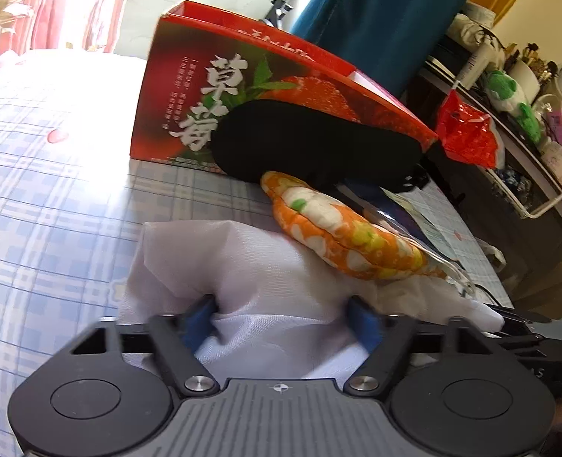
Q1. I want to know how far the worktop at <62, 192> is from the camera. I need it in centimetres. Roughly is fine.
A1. Roughly 16 cm.

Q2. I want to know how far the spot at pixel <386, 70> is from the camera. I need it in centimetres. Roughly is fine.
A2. Roughly 52 cm.

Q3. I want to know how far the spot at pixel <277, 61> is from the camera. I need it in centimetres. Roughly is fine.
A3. Roughly 18 cm.

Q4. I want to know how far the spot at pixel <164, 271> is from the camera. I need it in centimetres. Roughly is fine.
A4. Roughly 13 cm.

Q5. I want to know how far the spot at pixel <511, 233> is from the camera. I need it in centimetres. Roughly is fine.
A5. Roughly 70 cm.

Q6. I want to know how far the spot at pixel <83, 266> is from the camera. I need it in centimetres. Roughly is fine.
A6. Roughly 14 cm.

